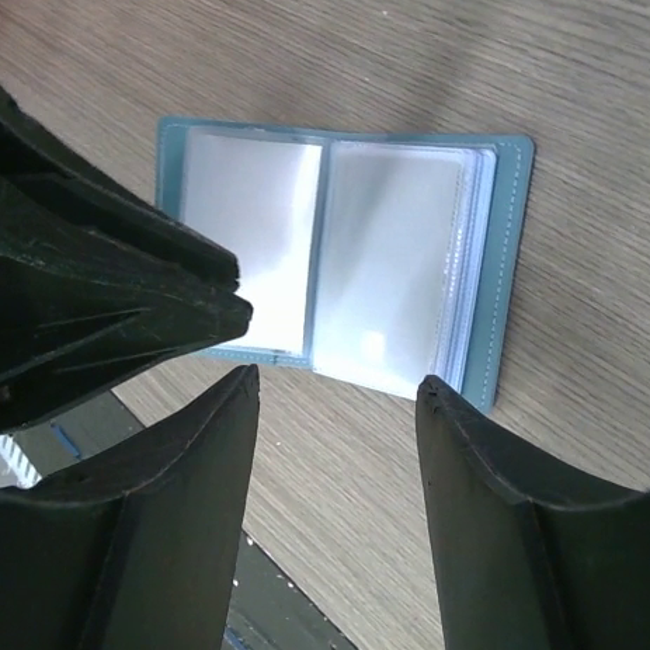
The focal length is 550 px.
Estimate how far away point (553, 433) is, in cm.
20.0
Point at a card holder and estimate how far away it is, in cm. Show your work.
Position in the image: (375, 242)
Endpoints: (333, 377), (346, 134)
Size in pixels = √((346 − 333)² + (377 − 134)²) = 243 px
Physical size ≈ 9.9 cm
Depth = focal length × physical size / size in pixels = 550 × 9.9 / 243 = 22.4 cm
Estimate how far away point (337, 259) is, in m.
0.226
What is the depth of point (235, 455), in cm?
11.8
